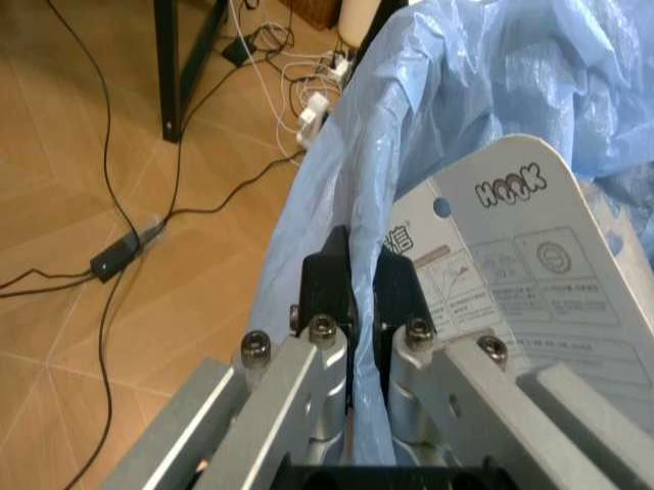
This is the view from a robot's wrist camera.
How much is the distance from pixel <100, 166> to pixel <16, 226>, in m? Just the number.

0.249

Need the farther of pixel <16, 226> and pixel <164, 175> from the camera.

pixel <164, 175>

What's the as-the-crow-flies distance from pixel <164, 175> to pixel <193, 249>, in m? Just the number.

0.253

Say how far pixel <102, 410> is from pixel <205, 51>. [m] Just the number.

1.093

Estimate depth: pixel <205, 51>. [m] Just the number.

1.376

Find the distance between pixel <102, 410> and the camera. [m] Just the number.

0.757

